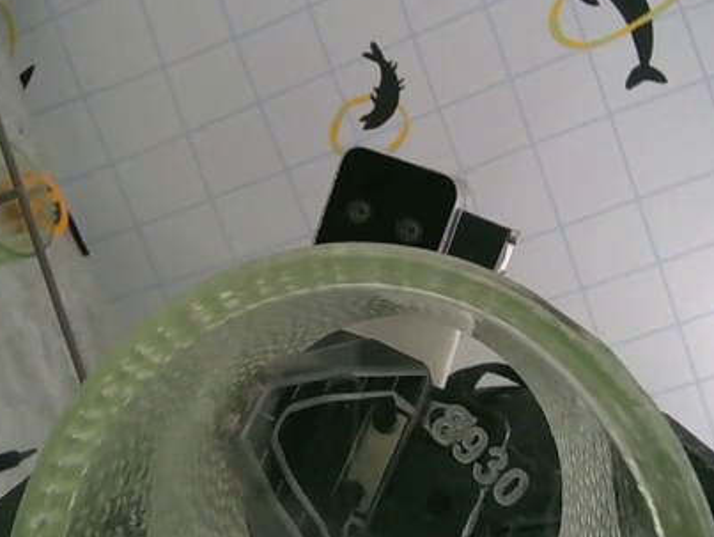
deeper object, the surface at (x=357, y=287) vs the surface at (x=534, y=142):
The surface at (x=534, y=142)
depth of the surface at (x=479, y=459):
20 centimetres
the surface at (x=186, y=55) minus the surface at (x=39, y=325) depth:
12 centimetres
depth to the surface at (x=525, y=73):
66 centimetres
the surface at (x=130, y=31) depth (from camera):
70 centimetres
straight-line distance the surface at (x=357, y=287) to the surface at (x=130, y=31):
71 centimetres
Distance (the surface at (x=39, y=325), the surface at (x=186, y=55)):
30 centimetres
real distance the surface at (x=479, y=459) to the surface at (x=525, y=73):
53 centimetres
